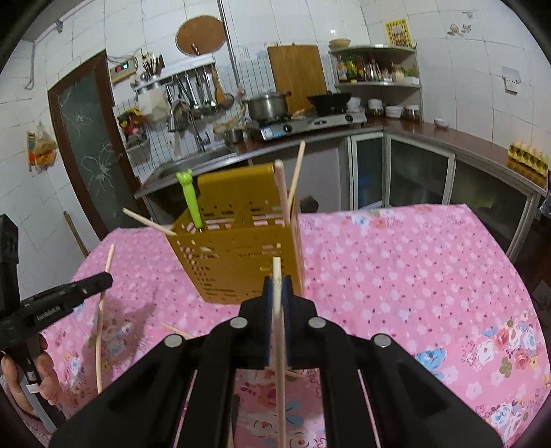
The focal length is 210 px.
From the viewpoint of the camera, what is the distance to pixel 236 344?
0.070 metres

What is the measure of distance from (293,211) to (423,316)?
0.706 ft

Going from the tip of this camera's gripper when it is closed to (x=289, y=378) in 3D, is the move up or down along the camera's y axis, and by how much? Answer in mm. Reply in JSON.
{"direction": "down", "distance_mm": 129}

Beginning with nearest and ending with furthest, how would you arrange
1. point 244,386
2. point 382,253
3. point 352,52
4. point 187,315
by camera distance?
point 244,386
point 187,315
point 382,253
point 352,52

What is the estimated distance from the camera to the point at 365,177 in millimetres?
1307

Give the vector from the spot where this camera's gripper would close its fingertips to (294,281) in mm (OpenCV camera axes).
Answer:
(20, 28, 113)

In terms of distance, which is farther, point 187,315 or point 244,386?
point 187,315

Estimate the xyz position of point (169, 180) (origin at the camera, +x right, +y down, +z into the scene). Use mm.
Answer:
(-521, -226, 924)

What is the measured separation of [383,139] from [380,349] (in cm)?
144.3

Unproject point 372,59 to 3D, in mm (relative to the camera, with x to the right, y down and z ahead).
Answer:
(765, -1335, 1173)

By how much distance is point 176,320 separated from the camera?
0.895ft

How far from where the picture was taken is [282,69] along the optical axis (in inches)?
50.15

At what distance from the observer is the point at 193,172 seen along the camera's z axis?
3.092 ft

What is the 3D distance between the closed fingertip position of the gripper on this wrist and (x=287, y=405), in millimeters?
152

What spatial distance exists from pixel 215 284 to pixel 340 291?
0.168 metres

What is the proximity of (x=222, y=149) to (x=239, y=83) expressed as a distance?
53.7 cm

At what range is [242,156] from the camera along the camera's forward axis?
98.6 centimetres

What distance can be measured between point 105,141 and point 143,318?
157.1cm

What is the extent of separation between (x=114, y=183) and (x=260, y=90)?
1.348 m

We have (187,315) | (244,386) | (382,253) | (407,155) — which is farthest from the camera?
(407,155)

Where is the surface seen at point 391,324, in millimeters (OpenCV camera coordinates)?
(140, 120, 212)

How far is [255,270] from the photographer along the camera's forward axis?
0.239 metres

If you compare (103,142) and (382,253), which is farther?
(103,142)

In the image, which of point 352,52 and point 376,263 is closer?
point 376,263

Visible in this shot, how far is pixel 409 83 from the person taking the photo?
110.3cm

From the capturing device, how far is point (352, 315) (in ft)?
0.778

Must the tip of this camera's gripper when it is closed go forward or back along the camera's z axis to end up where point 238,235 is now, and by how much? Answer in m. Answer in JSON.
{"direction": "forward", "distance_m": 0.083}
